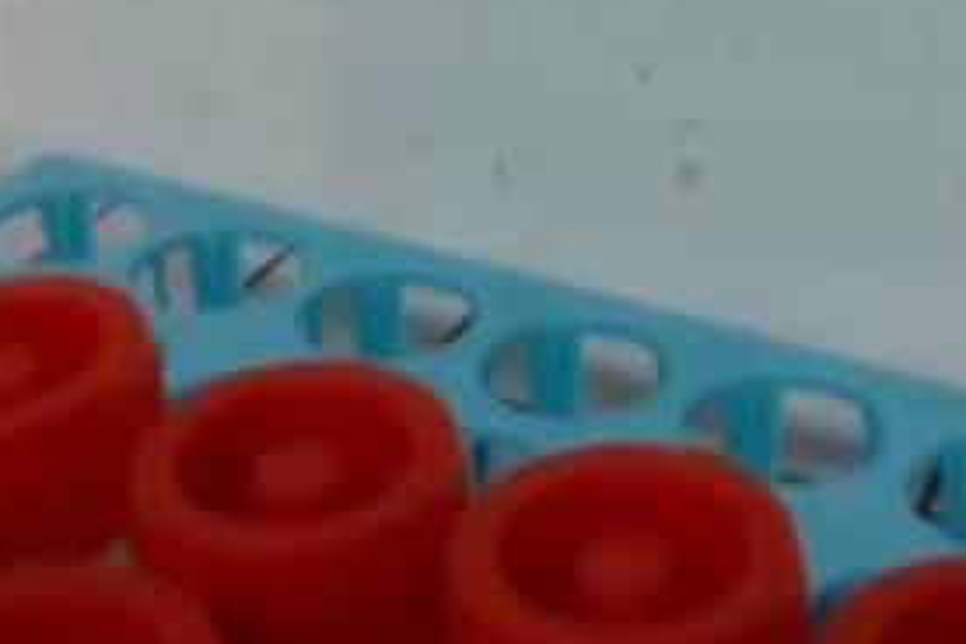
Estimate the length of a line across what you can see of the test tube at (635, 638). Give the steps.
Actual size ≈ 2.9 cm
Edges: (449, 638), (803, 638)
Size in pixels = 803 - 449 = 354 px
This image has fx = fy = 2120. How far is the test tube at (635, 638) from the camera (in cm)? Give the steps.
Depth = focal length · actual size / size in pixels = 2120 · 2.9 / 354 = 17.4 cm
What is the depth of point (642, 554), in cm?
18.7
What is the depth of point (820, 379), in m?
0.325
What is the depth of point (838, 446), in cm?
38.0
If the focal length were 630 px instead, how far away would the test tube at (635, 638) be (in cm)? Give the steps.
Depth = focal length · actual size / size in pixels = 630 · 2.9 / 354 = 5.2 cm
